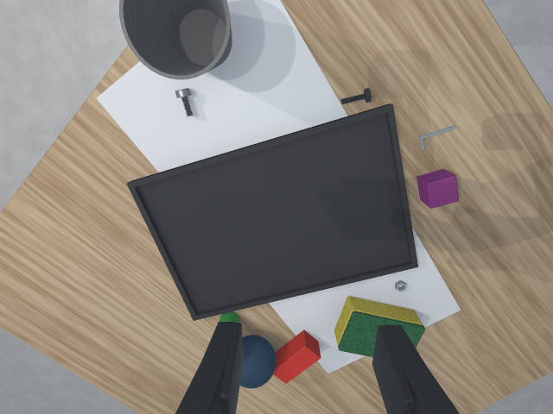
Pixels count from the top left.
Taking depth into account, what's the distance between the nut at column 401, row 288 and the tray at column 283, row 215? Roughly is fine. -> The Euclidean distance from the nut at column 401, row 288 to the tray at column 283, row 215 measures 19 centimetres.
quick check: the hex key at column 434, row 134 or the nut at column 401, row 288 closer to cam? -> When the hex key at column 434, row 134 and the nut at column 401, row 288 are compared by distance to the camera, the closer is the hex key.
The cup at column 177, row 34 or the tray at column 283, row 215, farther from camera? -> Comparing the cup at column 177, row 34 with the tray at column 283, row 215, the object at greater depth is the tray.
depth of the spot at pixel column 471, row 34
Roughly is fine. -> The spot at pixel column 471, row 34 lies at roughly 32 centimetres from the camera.
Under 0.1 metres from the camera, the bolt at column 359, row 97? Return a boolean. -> False
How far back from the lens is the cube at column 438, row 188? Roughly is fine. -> Relative to the camera, the cube at column 438, row 188 sits at a depth of 34 centimetres.
